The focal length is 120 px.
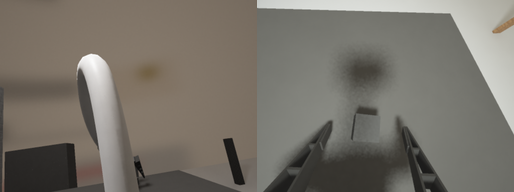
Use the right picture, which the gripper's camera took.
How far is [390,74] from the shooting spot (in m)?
0.174

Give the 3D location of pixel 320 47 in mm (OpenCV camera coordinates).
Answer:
(-89, -66, 149)

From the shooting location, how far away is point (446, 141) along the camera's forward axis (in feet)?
0.580

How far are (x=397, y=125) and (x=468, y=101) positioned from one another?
0.134 m

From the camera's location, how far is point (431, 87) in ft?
0.633

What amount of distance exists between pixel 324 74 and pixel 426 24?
21.0 centimetres

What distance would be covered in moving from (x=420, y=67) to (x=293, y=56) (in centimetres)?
18.2

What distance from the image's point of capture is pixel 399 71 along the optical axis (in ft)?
0.595

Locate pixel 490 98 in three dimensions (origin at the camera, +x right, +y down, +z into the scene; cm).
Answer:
(18.2, 0.4, 23.0)

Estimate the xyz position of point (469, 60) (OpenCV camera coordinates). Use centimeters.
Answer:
(15.8, -7.0, 24.1)

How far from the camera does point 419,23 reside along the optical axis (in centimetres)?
22.5

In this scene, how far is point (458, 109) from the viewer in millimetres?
199

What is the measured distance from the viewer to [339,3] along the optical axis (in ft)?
3.252

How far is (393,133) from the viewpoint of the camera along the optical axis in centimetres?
15.4

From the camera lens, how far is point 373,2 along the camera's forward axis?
3.704 feet
